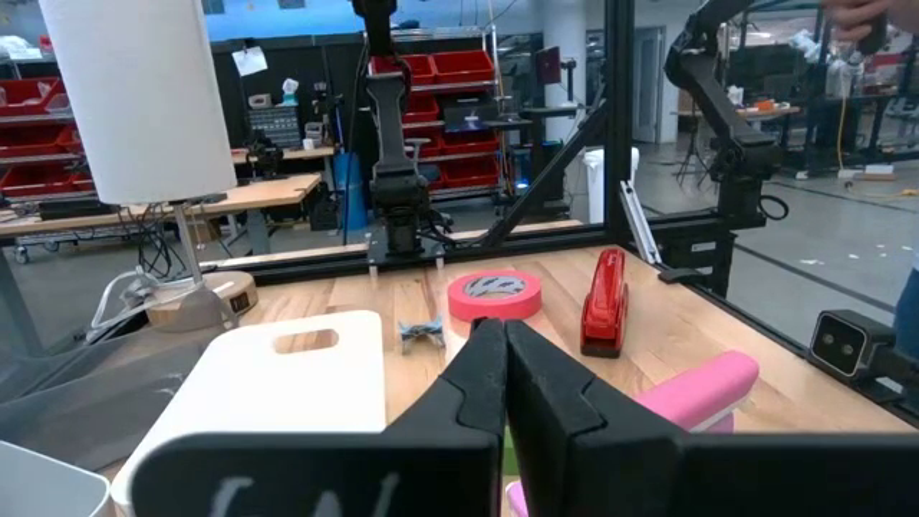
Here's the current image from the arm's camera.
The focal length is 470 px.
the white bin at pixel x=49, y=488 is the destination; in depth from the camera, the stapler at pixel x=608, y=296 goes closer
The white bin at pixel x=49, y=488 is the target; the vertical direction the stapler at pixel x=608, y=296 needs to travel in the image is down.
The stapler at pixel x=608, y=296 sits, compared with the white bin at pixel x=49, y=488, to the right in the photo.
